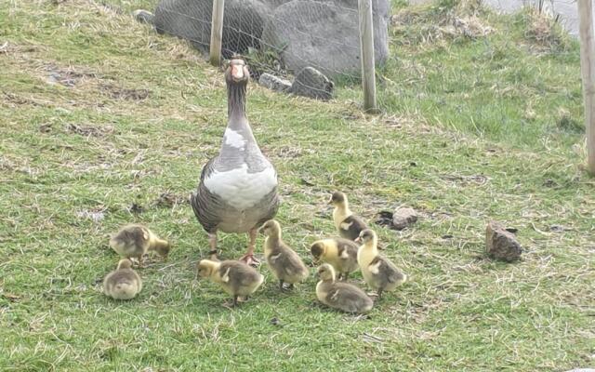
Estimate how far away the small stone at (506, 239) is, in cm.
651.6
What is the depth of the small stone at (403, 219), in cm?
721.1
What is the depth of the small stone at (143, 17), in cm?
1320.3
